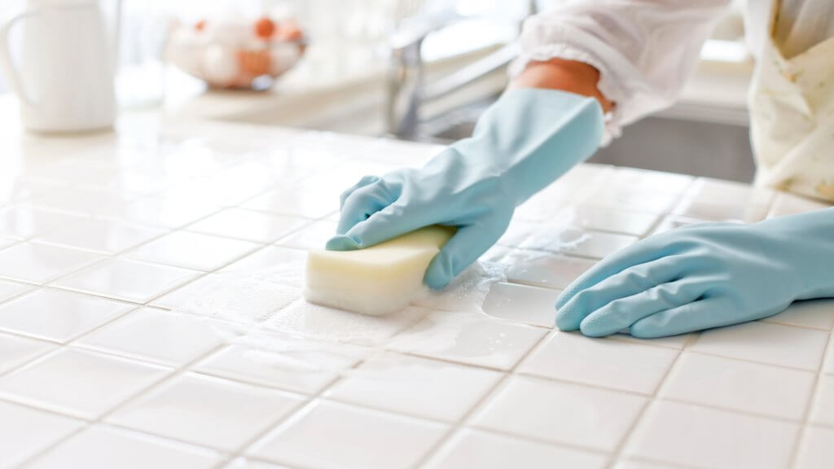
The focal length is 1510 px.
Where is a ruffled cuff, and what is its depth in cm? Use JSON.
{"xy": [584, 59], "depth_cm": 131.0}
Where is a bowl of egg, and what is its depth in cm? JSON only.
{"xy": [238, 52], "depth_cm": 186.9}
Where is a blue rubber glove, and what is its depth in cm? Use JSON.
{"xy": [475, 178], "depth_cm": 118.0}
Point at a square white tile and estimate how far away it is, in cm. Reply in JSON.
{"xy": [207, 412], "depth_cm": 92.7}
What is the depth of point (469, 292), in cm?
111.8
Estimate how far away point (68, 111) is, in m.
1.537
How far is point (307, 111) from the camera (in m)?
1.982
